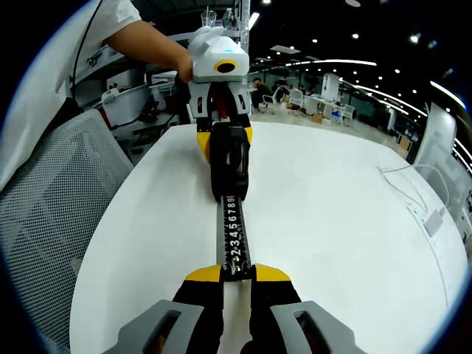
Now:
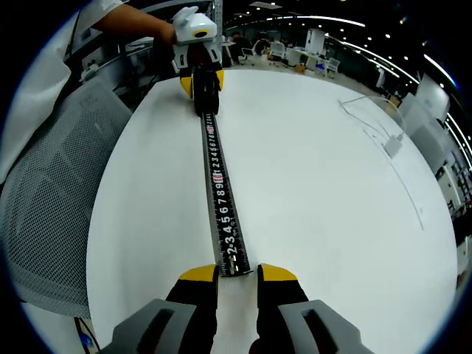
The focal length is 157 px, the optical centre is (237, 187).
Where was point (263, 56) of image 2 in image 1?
[283, 104]
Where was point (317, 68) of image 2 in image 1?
[333, 116]
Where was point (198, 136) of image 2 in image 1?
[216, 246]
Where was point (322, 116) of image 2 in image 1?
[371, 198]
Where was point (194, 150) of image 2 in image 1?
hidden
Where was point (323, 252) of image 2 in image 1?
out of view
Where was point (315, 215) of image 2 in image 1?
out of view
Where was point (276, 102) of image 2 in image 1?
[321, 180]
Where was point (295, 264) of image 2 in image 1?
out of view
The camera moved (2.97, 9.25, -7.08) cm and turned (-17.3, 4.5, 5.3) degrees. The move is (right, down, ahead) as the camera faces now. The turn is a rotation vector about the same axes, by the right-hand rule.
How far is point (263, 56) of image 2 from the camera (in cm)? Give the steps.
Same point in image 1: (283, 104)
Lens distortion: too large to triangulate
Depth by eye ≈ 345.9 cm
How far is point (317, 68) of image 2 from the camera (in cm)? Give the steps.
Same point in image 1: (333, 116)
Lens distortion: too large to triangulate
Depth by eye ≈ 298.9 cm
